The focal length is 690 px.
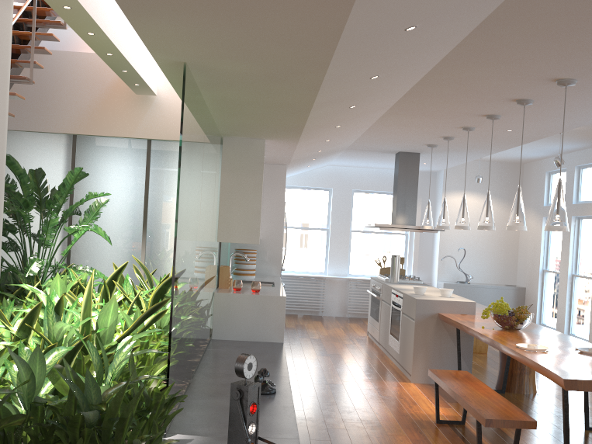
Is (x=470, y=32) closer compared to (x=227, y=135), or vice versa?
(x=470, y=32)

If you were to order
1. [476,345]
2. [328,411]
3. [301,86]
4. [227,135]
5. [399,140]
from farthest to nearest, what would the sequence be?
1. [476,345]
2. [399,140]
3. [227,135]
4. [328,411]
5. [301,86]

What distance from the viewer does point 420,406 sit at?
19.1 feet

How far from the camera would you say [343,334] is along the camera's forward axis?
31.7ft

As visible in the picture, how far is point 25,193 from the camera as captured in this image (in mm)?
5848

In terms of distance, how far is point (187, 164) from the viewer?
3797 millimetres

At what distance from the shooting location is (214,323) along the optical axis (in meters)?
6.42

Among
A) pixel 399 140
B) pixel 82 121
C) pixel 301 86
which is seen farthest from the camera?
pixel 399 140

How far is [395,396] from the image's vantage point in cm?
614

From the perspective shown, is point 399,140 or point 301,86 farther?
point 399,140

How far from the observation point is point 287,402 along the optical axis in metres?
4.26

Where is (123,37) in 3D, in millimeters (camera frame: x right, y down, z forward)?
(-1319, -1410, 5312)

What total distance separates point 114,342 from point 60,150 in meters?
3.90

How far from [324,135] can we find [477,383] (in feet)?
8.99

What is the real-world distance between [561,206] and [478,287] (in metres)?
6.43

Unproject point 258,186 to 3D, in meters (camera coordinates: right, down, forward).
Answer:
(-0.35, -0.33, 6.45)

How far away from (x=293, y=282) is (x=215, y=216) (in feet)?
18.2

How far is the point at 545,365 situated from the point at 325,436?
1.59 meters

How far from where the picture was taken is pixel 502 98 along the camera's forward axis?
5217 mm

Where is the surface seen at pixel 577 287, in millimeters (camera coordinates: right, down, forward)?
(3767, 878, 9179)

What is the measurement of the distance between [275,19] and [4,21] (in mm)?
1117

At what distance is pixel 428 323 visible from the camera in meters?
6.74

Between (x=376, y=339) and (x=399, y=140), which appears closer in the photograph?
(x=399, y=140)
